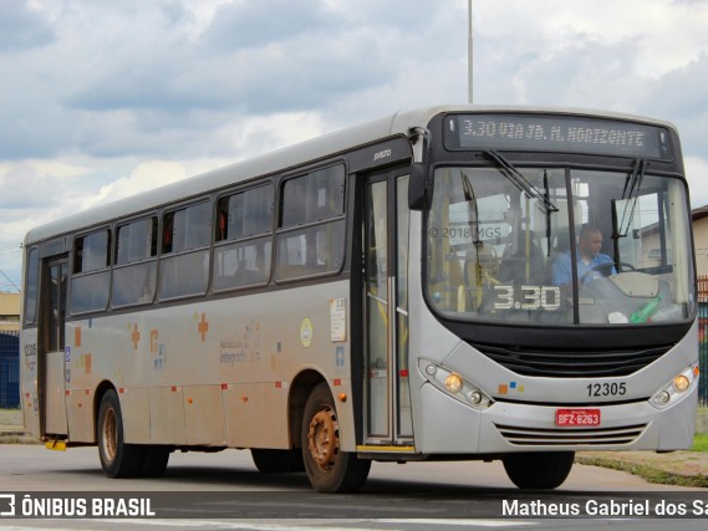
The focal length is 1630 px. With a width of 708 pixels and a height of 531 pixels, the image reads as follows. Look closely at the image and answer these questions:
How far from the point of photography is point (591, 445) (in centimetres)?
1391

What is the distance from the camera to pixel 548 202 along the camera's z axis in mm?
14185

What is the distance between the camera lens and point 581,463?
22.7 metres

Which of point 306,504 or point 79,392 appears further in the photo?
point 79,392

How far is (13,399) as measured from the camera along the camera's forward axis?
41463 millimetres

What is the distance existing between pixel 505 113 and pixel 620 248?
1556 mm

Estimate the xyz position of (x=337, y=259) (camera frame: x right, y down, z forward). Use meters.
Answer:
(-0.15, -0.06, 15.39)

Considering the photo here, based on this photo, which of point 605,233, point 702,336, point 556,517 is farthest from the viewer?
point 702,336

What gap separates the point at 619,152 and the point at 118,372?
9.01 meters

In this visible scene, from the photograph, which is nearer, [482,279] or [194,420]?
[482,279]

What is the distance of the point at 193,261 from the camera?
1900 centimetres

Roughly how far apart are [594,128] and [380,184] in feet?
6.60

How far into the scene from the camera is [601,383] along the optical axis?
46.0 feet

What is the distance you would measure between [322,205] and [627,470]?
6875mm

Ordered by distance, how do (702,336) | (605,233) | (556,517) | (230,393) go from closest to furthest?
(556,517) < (605,233) < (230,393) < (702,336)

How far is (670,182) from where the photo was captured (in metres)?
14.9

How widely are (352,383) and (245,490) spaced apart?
325 centimetres

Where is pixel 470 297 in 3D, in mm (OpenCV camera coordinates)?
(998, 276, 13916)

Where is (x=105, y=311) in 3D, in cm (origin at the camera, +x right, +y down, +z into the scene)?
(-333, 62, 2188)

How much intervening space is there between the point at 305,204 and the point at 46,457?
13555mm

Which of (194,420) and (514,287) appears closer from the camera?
(514,287)

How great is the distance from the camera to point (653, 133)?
15.0 meters

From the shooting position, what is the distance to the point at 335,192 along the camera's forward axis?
15.7 meters
